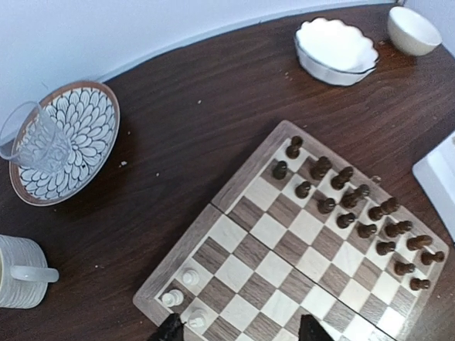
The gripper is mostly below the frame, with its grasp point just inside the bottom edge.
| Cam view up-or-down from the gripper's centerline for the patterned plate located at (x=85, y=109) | Up. |
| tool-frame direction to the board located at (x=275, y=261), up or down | Down. |
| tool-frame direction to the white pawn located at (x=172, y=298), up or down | Down. |
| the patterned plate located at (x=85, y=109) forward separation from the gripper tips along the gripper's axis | 0.307 m. |
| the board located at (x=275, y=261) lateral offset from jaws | Right: 0.036 m. |
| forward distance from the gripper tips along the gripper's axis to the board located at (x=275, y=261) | 0.150 m. |
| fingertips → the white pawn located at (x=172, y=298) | 0.163 m. |
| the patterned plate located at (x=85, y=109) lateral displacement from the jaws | Left: 0.248 m. |
